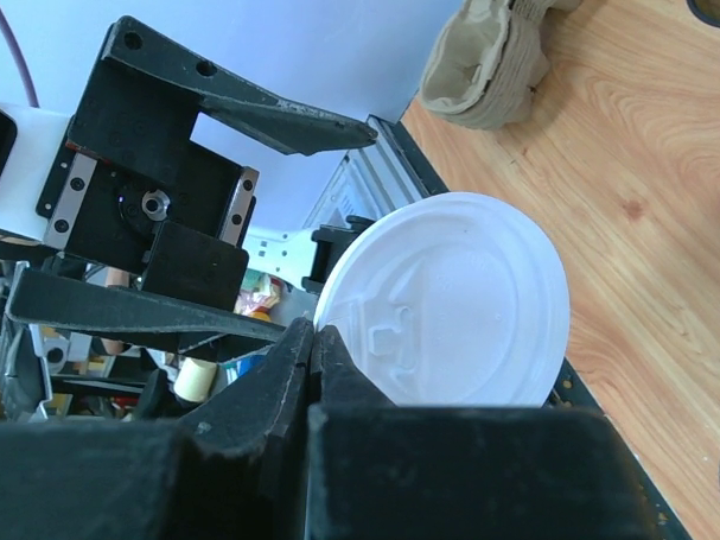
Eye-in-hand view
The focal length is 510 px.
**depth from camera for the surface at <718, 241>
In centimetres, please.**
34.6cm from the camera.

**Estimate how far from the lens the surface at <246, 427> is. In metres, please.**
Around 0.072m.

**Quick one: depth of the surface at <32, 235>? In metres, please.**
Its depth is about 0.219m.

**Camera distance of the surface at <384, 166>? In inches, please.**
Somewhere near 27.5in.

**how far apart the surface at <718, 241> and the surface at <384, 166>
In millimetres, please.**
About 424mm, straight-line.

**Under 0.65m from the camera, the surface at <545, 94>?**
Yes.

